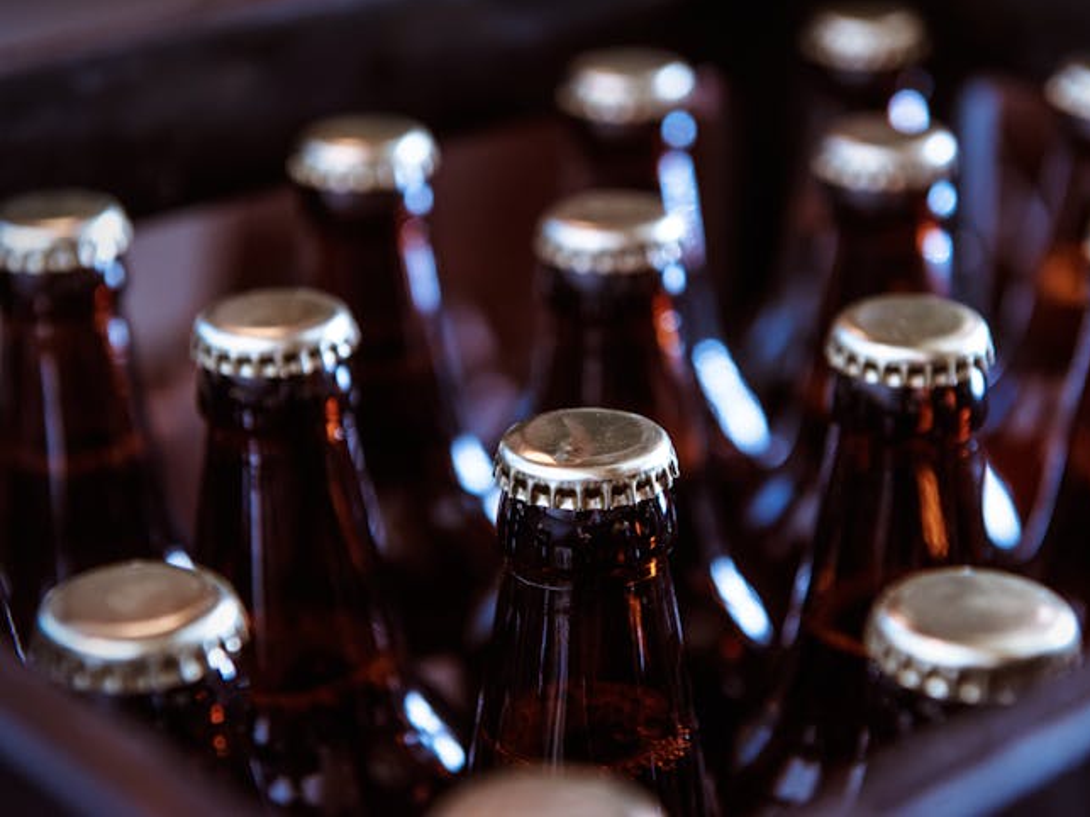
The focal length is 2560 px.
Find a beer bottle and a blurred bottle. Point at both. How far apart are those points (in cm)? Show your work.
Beer bottle: pixel (653, 383), depth ≈ 46.9 cm
Blurred bottle: pixel (405, 373), depth ≈ 50.6 cm
Difference across the image ≈ 4.9 cm
Depth difference = 50.6 − 46.9 = 3.7 cm
Straight-line distance = √(difference across the image² + depth difference²) = √(4.9² + 3.7²) = 6.1 cm
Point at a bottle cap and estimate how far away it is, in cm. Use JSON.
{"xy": [138, 628], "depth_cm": 35.3}
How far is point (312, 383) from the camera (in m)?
0.42
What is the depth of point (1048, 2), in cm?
57.0
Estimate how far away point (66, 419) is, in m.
0.47
